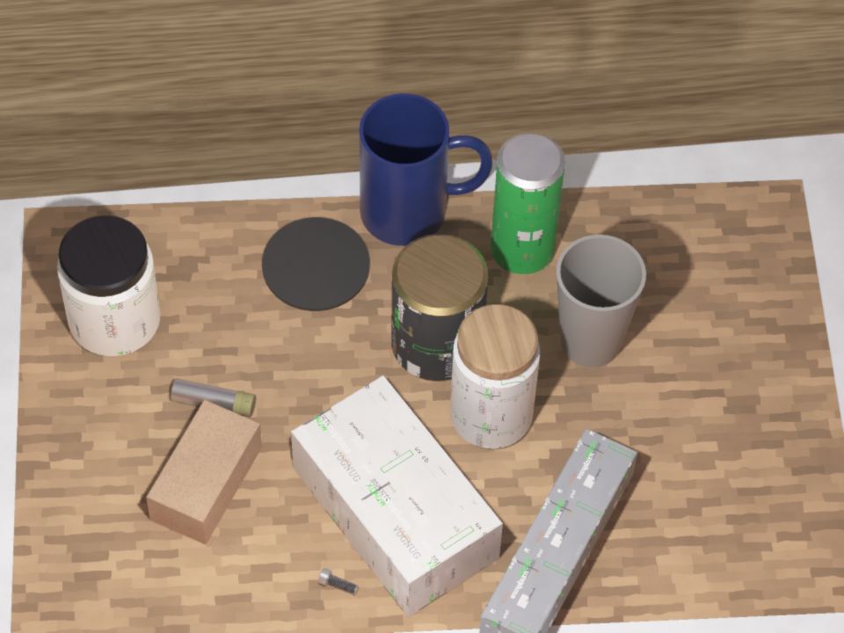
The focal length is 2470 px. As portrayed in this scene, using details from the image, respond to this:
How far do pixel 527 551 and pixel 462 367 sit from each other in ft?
0.480

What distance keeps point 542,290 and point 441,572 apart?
290mm

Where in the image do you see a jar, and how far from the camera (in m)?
(494,376), 1.845 m

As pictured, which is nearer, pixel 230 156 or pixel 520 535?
pixel 520 535

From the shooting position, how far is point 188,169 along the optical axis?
2.836m

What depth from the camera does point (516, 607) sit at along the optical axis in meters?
1.832

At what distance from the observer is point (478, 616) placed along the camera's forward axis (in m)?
1.870

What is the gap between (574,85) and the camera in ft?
9.534

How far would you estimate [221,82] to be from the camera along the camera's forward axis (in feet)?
9.514

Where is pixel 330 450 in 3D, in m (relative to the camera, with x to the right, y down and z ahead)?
(-0.069, 0.101, 1.870)

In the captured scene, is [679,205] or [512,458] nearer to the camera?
[512,458]

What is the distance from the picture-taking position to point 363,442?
1874 millimetres

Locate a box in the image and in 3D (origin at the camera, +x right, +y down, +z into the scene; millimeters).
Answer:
(204, 471), at (-166, 118, 1884)

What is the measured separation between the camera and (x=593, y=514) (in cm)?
187.3

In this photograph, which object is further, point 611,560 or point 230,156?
point 230,156

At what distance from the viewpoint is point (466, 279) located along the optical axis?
6.218 ft

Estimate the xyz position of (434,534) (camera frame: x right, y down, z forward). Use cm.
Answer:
(0.9, 16.2, 183.6)

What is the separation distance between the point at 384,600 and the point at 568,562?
0.143m

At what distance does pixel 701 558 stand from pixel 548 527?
126 millimetres
